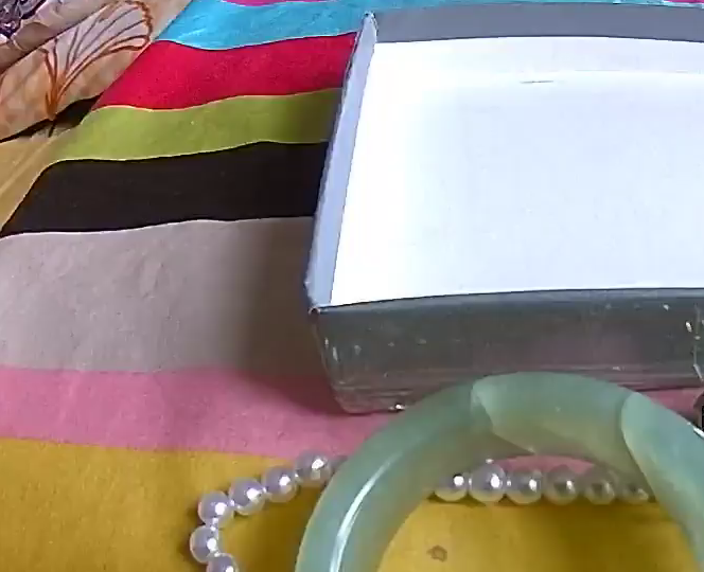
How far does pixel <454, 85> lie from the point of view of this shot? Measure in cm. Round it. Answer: 24
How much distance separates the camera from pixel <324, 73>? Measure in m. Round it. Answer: 0.28
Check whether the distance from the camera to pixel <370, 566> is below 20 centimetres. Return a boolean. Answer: True
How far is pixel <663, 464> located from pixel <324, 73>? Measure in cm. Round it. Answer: 24
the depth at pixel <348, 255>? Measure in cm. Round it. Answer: 18
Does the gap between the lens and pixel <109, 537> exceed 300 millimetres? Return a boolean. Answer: False
